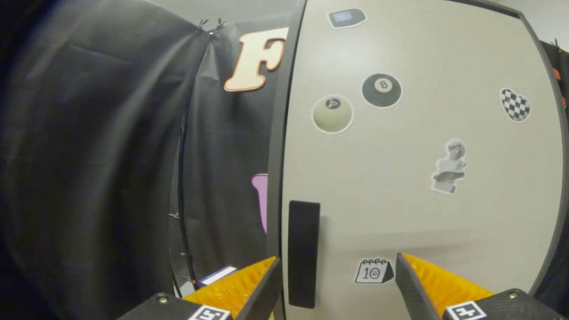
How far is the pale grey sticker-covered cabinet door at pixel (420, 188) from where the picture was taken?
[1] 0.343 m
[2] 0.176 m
2
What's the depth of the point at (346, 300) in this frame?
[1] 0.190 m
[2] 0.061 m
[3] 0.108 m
1
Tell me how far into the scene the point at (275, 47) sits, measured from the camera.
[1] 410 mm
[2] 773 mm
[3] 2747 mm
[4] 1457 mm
2
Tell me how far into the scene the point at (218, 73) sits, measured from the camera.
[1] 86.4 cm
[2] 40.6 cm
1
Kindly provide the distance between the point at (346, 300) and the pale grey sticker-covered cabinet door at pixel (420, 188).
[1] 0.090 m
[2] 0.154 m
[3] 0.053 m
2
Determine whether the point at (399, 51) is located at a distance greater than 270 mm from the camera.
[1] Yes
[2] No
2
